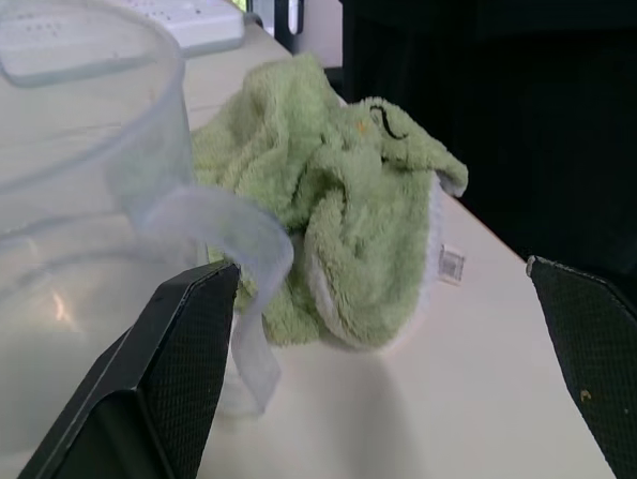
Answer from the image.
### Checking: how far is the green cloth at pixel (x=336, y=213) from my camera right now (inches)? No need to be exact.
I'd estimate 6 inches.

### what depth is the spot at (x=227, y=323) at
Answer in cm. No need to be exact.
9 centimeters or so.

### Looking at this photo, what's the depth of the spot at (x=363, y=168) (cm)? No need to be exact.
The spot at (x=363, y=168) sits about 17 centimeters away.

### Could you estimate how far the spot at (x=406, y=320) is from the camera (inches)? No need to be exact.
It's 7 inches away.

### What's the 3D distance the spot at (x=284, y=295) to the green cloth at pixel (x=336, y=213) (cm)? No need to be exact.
Around 4 centimeters.

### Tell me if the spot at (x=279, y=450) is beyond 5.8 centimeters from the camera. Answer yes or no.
yes

